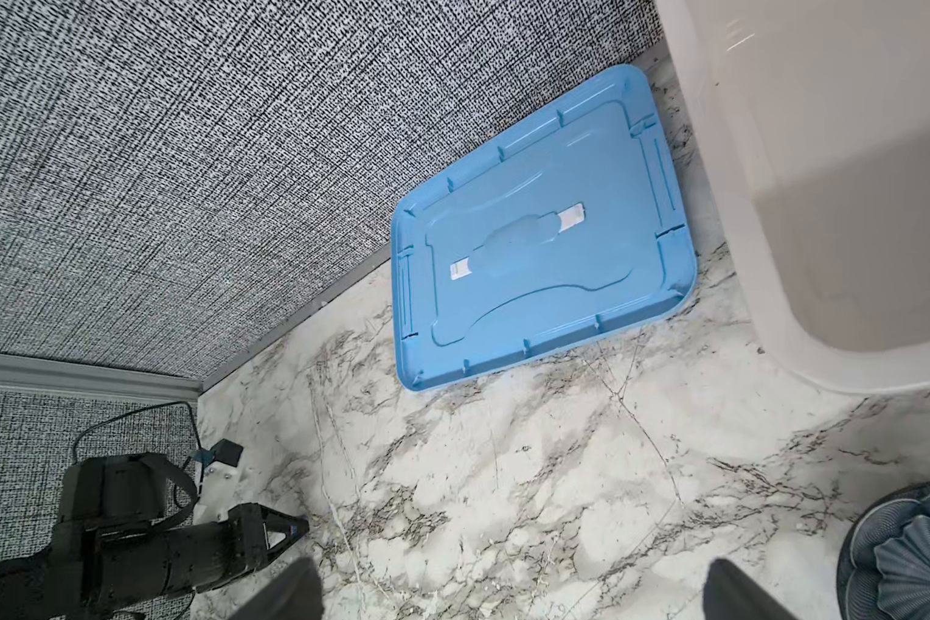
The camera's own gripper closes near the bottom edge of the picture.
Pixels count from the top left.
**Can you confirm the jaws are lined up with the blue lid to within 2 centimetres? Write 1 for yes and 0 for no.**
0

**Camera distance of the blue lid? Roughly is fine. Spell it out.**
forty-two centimetres

